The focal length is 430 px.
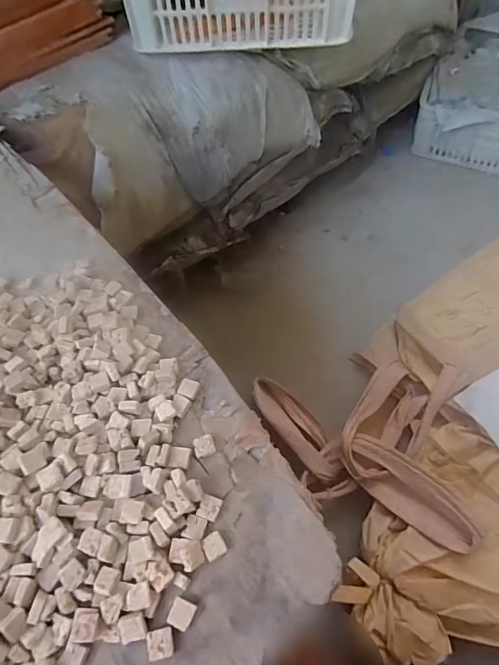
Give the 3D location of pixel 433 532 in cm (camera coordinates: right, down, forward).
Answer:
(28.2, 30.9, 65.6)

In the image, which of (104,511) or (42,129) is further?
(42,129)

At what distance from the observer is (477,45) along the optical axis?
1.27 meters

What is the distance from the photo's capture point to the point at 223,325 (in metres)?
1.01

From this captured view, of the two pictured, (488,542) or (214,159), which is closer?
(488,542)

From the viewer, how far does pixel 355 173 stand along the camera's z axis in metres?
1.20

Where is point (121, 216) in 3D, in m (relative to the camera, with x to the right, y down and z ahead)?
(-0.233, -0.210, 0.778)

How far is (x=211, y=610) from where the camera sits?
278 mm

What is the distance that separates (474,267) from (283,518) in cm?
89.7

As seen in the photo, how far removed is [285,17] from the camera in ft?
2.47

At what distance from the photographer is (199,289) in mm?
1002

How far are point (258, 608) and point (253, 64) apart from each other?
2.970 ft

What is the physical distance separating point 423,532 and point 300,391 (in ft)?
1.26

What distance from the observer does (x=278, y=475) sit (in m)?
0.32

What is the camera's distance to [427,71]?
3.799 ft

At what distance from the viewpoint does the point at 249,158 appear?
2.935 ft

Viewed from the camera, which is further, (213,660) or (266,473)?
(266,473)

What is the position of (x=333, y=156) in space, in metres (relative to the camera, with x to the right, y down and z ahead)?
(0.215, -0.456, 1.120)

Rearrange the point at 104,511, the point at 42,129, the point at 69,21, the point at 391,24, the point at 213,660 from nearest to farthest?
the point at 213,660, the point at 104,511, the point at 42,129, the point at 69,21, the point at 391,24

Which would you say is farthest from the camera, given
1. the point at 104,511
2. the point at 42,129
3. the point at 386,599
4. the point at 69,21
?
the point at 69,21

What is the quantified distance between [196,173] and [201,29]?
239 mm

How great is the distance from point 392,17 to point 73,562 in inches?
46.43

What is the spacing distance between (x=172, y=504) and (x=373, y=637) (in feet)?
1.59
